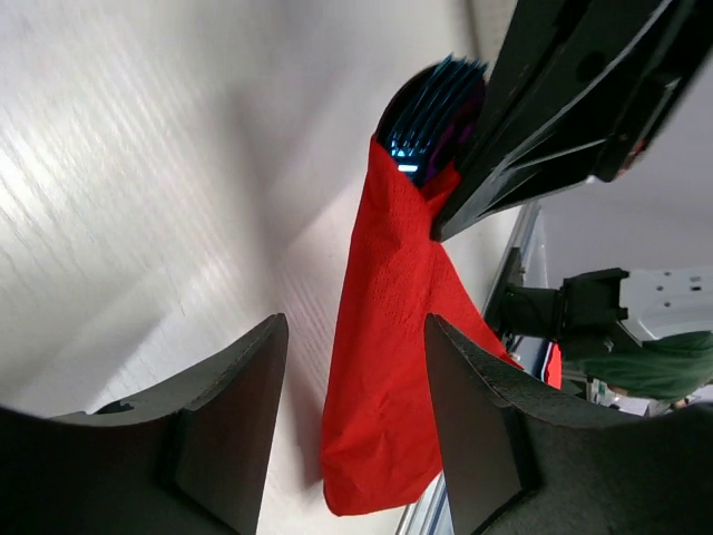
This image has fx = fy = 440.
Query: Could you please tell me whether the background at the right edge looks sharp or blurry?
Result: The background at the right edge looks blurry.
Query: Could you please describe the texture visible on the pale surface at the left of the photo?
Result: It has fine, streaky lines running across it.
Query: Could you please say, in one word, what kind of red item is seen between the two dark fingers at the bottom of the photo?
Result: Cloth
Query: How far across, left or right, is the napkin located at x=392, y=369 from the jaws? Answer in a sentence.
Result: With respect to the gripper tips, the lateral displacement of the napkin located at x=392, y=369 is 2cm right.
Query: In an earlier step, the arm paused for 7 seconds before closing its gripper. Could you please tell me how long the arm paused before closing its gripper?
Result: 7 seconds
